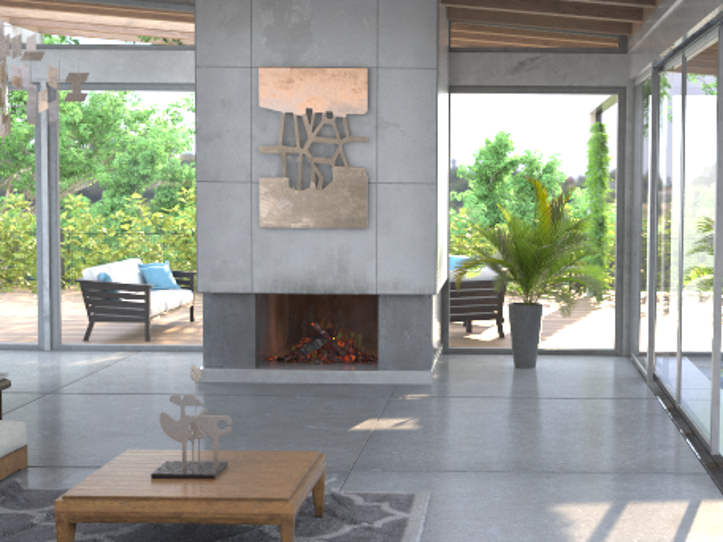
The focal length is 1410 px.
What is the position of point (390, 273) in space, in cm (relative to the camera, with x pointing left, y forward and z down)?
(-25, 1198, 2)

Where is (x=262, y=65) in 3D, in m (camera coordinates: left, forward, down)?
(0.82, 11.98, -1.73)

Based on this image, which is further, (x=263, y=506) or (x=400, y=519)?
(x=400, y=519)

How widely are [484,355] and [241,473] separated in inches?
292

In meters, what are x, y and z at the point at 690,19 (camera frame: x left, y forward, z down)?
(-2.14, 9.02, -1.64)

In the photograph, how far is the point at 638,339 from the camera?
42.8ft

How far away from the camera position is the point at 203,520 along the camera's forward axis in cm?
624

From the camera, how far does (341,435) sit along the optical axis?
9.65 meters

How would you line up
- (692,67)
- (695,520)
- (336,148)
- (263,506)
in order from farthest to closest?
(336,148) → (692,67) → (695,520) → (263,506)

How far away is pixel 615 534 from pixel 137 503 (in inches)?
91.8

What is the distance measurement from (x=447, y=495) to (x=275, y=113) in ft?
16.7

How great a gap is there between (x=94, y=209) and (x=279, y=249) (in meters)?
3.09

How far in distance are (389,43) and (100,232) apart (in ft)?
13.5

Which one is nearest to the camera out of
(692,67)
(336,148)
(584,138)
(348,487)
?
(348,487)

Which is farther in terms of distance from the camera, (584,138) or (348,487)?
(584,138)

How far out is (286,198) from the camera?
12.0 metres

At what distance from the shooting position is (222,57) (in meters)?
12.0

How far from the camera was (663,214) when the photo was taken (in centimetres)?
1175

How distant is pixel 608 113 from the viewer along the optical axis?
13.8m

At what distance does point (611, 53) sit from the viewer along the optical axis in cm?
1372

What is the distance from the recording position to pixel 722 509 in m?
7.37

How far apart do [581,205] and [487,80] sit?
1.55 metres

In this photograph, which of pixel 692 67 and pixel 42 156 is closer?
pixel 692 67
